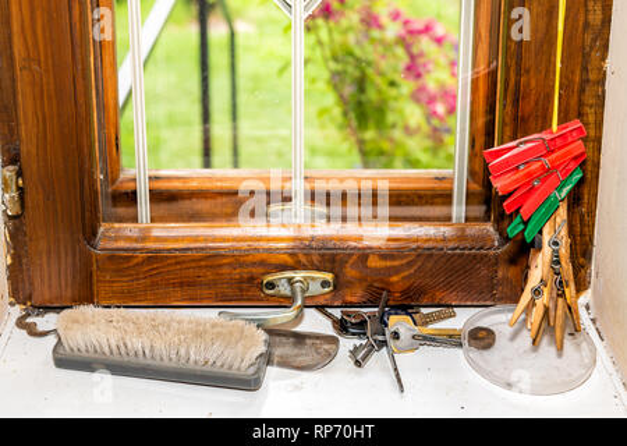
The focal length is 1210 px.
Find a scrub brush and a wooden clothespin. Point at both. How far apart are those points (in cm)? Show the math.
Scrub brush: pixel (162, 346), depth ≈ 83.9 cm
Wooden clothespin: pixel (551, 283), depth ≈ 84.4 cm
Offset in the image plane ≈ 27.3 cm
Depth offset = 84.4 − 83.9 = 0.5 cm
Total distance = √(offset in the image plane² + depth offset²) = √(27.3² + 0.5²) = 27.3 cm
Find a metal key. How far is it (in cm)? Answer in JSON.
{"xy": [420, 339], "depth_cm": 88.3}
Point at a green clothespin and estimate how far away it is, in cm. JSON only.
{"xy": [551, 205], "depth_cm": 83.6}
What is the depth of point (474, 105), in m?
0.922
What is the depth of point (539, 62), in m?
0.881
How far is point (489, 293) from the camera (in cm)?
93.0
